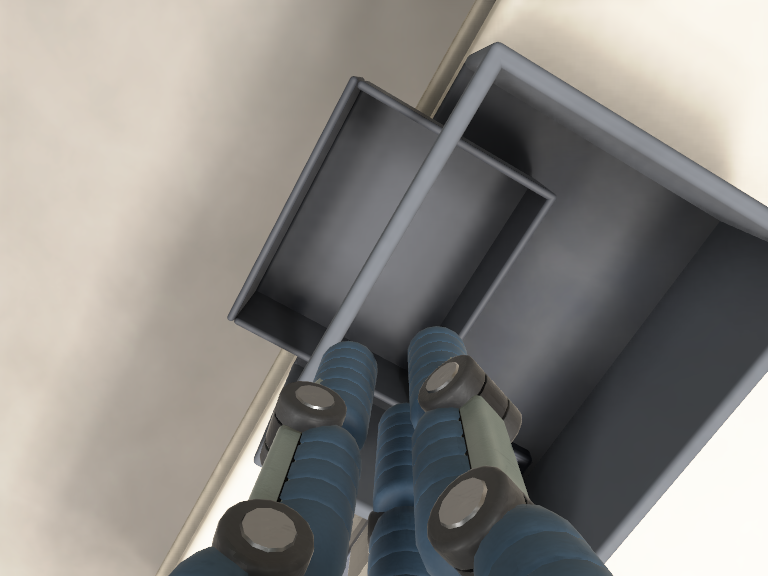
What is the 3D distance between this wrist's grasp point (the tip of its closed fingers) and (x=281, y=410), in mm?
43

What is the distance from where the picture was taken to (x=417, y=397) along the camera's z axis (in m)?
0.137

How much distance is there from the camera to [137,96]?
1.116m

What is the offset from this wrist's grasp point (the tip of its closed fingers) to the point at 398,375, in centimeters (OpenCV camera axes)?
(0.5, 2.2, 20.7)

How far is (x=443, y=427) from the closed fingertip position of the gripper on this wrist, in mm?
47

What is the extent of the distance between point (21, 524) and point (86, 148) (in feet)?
2.882

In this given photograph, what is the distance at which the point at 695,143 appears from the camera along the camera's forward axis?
354 mm

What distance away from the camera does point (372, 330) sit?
37.7cm

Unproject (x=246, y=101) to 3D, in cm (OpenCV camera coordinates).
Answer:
(-24.4, -33.1, 111.2)

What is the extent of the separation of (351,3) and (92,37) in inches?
17.92

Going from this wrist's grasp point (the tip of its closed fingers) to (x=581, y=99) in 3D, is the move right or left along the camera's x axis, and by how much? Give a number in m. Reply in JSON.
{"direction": "right", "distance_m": 0.074}

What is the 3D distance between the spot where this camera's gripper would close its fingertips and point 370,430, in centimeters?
21.7

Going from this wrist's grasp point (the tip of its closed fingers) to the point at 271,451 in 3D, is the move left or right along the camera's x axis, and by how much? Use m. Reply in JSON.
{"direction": "left", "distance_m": 0.025}

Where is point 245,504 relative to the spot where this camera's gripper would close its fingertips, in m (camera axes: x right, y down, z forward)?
(-0.025, 0.004, -0.067)

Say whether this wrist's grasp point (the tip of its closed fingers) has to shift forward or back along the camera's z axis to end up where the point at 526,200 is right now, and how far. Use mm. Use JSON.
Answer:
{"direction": "forward", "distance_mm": 173}

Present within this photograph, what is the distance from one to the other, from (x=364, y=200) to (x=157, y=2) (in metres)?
0.918

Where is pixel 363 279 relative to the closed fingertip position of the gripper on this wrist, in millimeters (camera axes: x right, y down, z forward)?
(-12, -33, 108)

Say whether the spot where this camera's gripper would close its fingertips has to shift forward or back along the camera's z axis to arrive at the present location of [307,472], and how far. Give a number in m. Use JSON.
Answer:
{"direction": "back", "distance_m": 0.052}

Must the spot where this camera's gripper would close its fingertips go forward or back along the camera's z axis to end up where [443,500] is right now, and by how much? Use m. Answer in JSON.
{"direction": "back", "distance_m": 0.070}

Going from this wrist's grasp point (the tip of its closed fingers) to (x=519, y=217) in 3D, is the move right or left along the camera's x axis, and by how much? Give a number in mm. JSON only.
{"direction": "right", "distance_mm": 69}
